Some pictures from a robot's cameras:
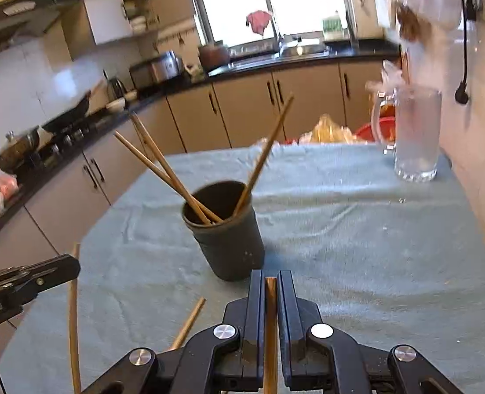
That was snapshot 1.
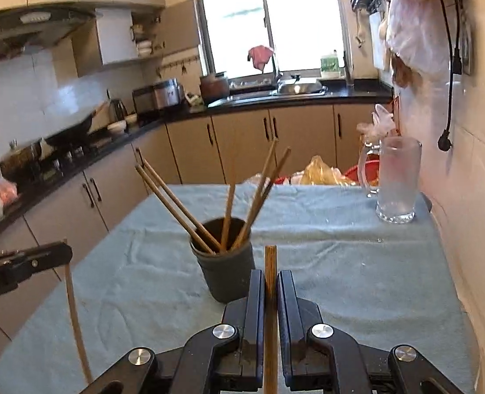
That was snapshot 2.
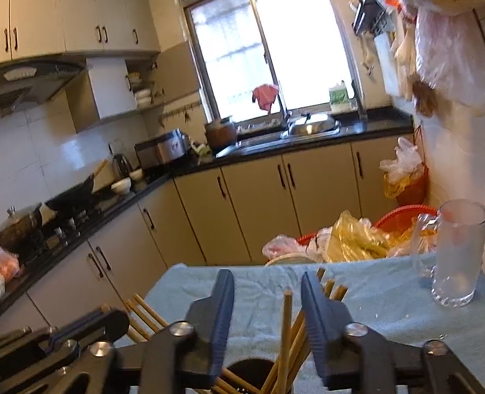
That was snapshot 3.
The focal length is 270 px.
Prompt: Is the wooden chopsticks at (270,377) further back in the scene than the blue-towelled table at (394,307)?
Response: no

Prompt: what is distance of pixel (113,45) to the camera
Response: 140.8 centimetres from the camera.

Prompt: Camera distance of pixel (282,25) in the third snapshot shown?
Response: Estimated at 163.9 centimetres.

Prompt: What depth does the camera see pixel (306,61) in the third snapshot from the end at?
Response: I'd estimate 124.0 centimetres.

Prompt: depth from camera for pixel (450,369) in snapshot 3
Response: It's 4.8 centimetres away.

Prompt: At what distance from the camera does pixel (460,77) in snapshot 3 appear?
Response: Pixel (460,77) in snapshot 3 sits about 36.3 centimetres away.

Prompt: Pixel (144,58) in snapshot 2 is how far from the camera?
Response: Close to 184.4 centimetres.

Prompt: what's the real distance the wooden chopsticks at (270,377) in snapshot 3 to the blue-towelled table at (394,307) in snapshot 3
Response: Around 24.8 centimetres.

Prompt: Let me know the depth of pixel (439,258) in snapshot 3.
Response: 30.2 centimetres.

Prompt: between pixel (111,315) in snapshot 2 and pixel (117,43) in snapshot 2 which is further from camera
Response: Pixel (117,43) in snapshot 2, it's more distant.

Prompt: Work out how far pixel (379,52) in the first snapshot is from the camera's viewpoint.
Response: Roughly 109.9 centimetres.

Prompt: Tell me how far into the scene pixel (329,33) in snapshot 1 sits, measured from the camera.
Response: Close to 154.1 centimetres.

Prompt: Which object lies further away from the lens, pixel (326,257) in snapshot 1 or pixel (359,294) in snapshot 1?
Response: My answer is pixel (326,257) in snapshot 1.

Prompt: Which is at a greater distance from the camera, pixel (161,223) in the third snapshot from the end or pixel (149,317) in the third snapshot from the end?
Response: The more distant is pixel (161,223) in the third snapshot from the end.

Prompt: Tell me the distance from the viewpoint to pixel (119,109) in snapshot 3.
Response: Pixel (119,109) in snapshot 3 sits about 158.4 centimetres away.

